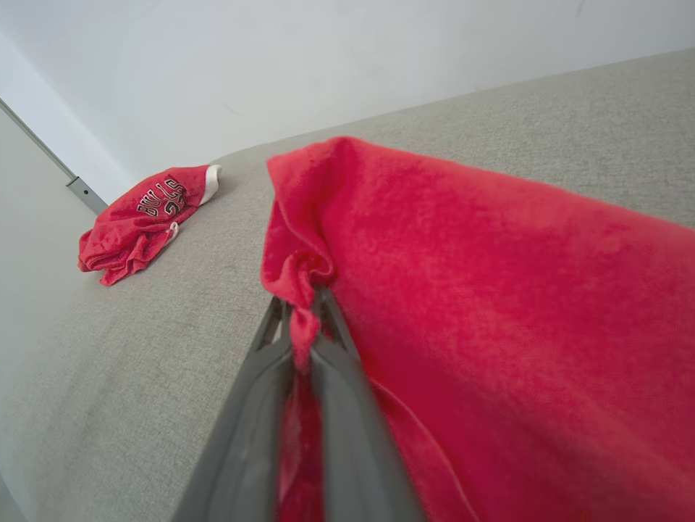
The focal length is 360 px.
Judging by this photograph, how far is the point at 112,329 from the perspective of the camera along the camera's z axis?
1.003 ft

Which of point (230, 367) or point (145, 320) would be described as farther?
point (145, 320)

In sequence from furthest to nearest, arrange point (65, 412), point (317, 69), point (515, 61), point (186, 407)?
1. point (317, 69)
2. point (515, 61)
3. point (65, 412)
4. point (186, 407)

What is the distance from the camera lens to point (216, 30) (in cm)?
58.6

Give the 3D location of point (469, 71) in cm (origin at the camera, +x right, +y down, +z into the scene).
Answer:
(16.5, -25.7, 49.3)

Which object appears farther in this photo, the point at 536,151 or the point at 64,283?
the point at 64,283

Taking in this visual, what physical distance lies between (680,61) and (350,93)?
0.413 metres

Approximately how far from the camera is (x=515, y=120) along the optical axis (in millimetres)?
296

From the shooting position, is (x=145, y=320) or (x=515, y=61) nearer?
(x=145, y=320)

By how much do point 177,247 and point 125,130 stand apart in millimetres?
773

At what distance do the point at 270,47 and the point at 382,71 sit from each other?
19.5cm

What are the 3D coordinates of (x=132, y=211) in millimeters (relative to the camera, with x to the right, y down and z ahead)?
(-236, -55, 369)

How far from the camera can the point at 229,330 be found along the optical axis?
234 millimetres

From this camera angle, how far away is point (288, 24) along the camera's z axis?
534mm

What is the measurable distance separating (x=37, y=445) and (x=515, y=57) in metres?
0.648

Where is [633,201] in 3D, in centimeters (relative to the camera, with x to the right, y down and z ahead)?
(14.5, -3.0, 19.1)

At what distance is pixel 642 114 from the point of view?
24.4 centimetres

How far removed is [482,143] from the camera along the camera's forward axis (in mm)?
286

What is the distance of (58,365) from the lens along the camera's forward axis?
312mm

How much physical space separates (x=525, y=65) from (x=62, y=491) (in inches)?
24.81

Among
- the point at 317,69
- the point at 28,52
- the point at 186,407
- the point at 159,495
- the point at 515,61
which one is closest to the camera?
the point at 159,495

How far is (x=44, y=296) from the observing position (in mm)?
919

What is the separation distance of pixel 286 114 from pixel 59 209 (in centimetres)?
75.7
